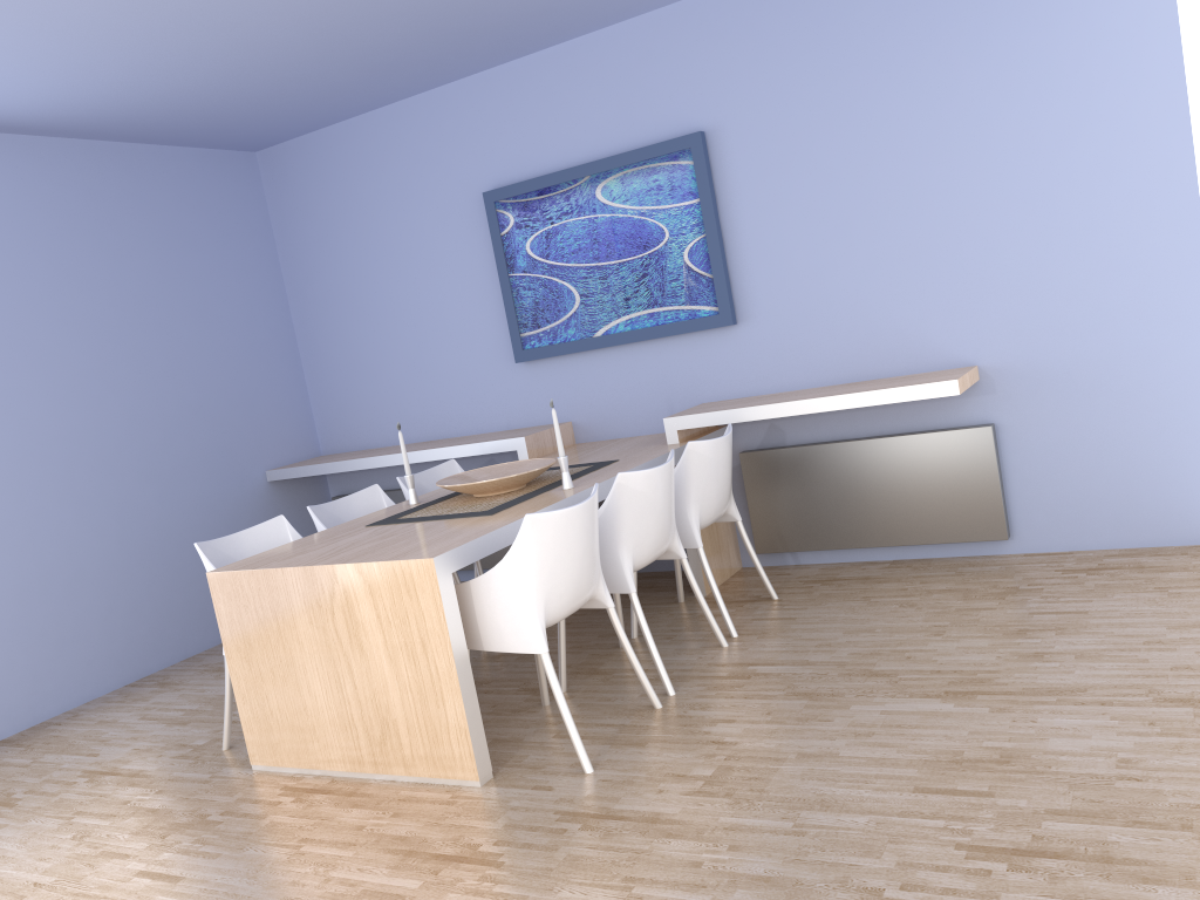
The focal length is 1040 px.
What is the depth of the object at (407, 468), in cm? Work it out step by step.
Edge pixels: (400, 423), (413, 504)
Real size ≈ 34.3 cm
Size in the image = √((413 − 400)² + (504 − 423)²) = 82 px
Distance = focal length × real size / size in the image = 1040 × 34.3 / 82 = 435.0 cm
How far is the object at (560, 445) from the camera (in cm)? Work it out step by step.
Edge pixels: (552, 402), (566, 489)
Real size ≈ 33.5 cm
Size in the image = √((566 − 552)² + (489 − 402)²) = 88 px
Distance = focal length × real size / size in the image = 1040 × 33.5 / 88 = 395.9 cm
